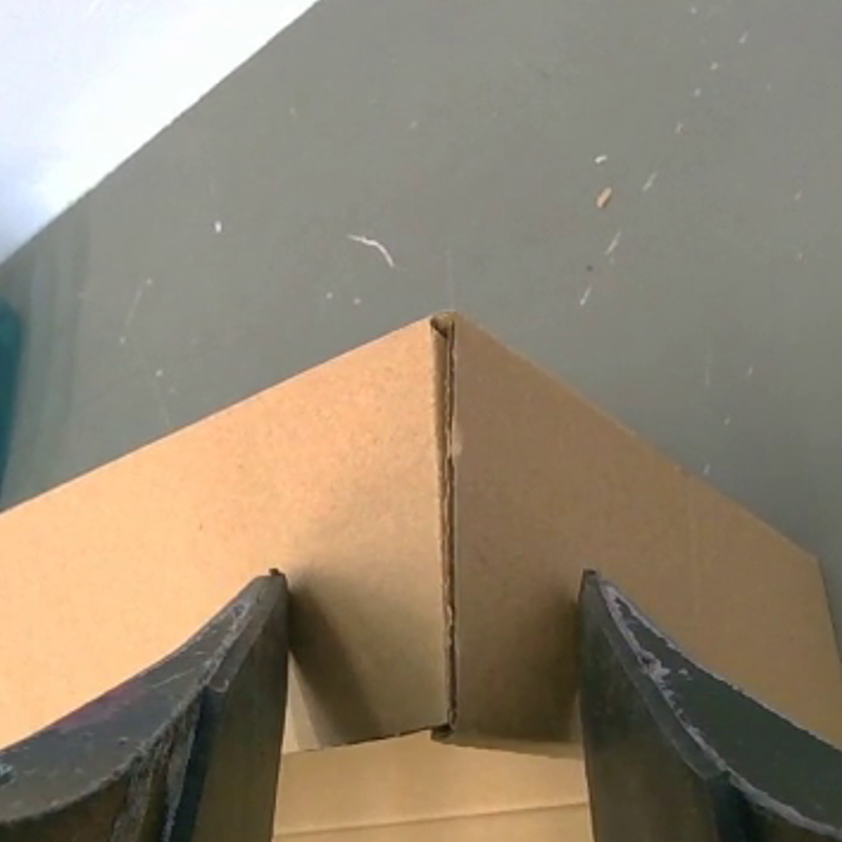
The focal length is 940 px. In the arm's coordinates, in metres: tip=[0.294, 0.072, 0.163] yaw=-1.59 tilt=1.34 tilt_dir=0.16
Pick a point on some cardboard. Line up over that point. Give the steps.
Cardboard: pixel (431, 488)
Where the gripper would land: (443, 598)
Error right in the picture: about 0.012 m
Error up in the picture: about 0.010 m
Picture right, in the arm's axes = (cos(yaw), sin(yaw)) = (cos(-1.59), sin(-1.59)) = (-0.019, -1.000)
Picture up, in the arm's axes = (-sin(yaw), cos(yaw)) = (1.000, -0.019)
Move = error right * picture right + error up * picture up = 0.012 * (-0.019, -1.000) + 0.010 * (1.000, -0.019) = (0.010, -0.012) m
Target = tip + move = (0.294, 0.072) + (0.010, -0.012) = (0.304, 0.060) m
Length of the move = sqrt(0.010^2 + (-0.012)^2) = 0.016 m
Lined up before moving (within 0.02 m)? 0.016 < 0.02, so yes
